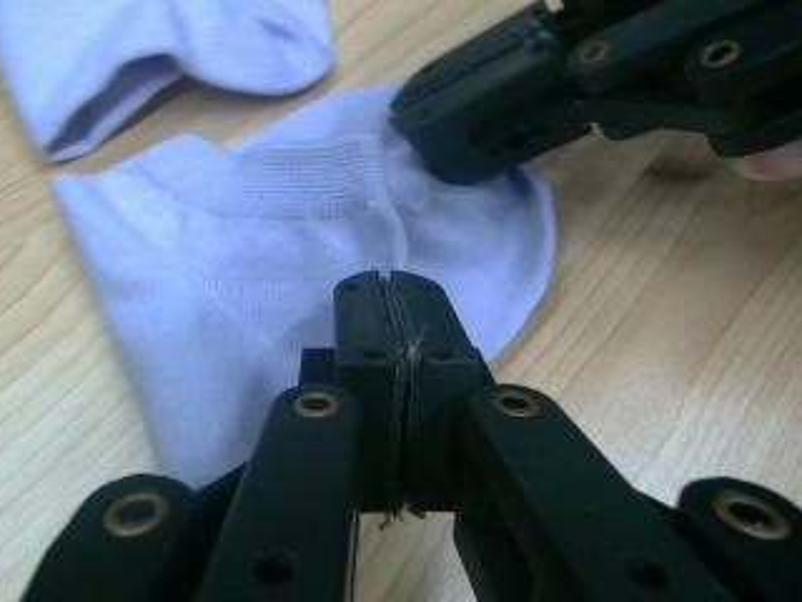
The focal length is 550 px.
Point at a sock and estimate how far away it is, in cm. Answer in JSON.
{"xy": [221, 232], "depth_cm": 11.0}
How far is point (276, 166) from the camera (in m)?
0.11
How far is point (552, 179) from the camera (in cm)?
14.6
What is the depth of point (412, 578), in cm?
10.4
